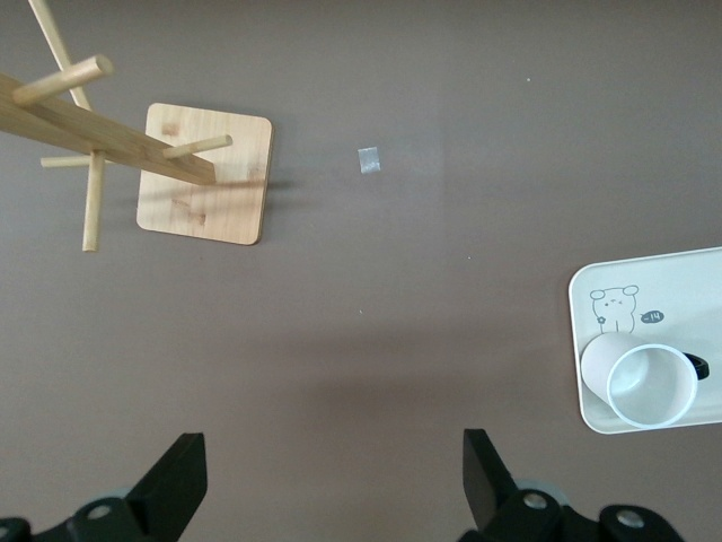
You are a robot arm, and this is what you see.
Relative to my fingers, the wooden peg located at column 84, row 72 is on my left.
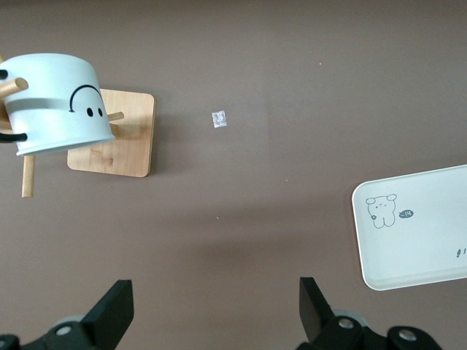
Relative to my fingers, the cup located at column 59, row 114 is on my left.
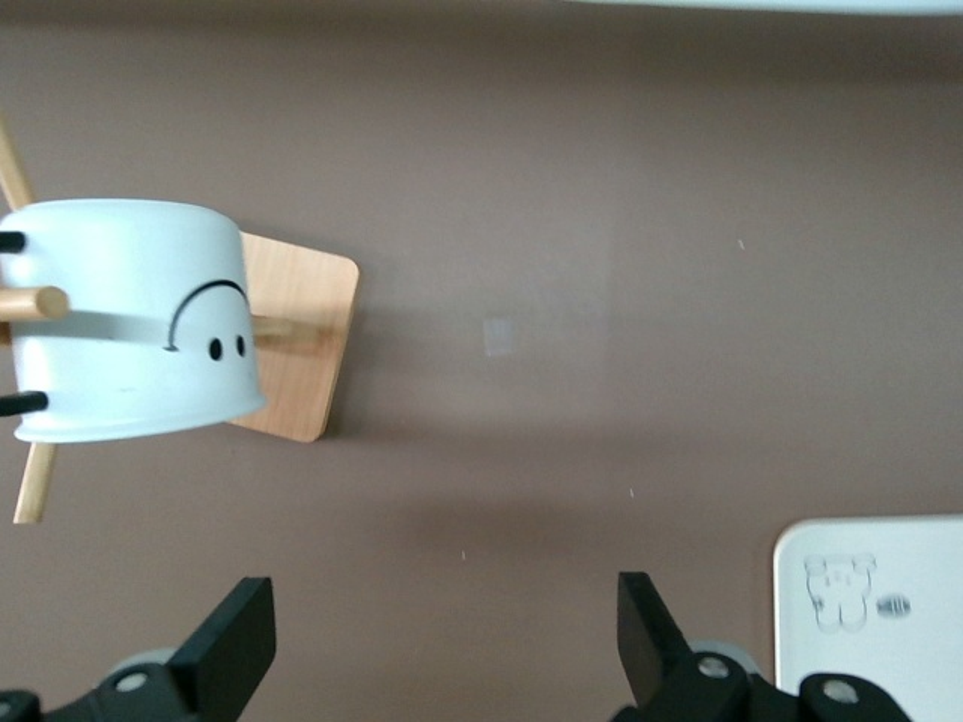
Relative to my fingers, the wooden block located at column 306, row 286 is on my left.
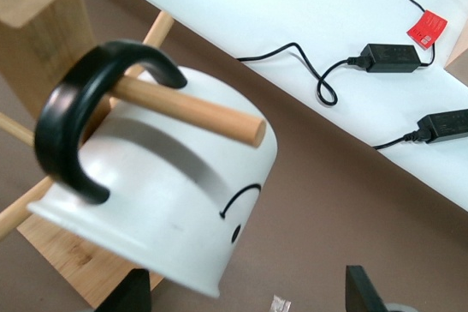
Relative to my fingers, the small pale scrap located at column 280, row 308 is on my right.
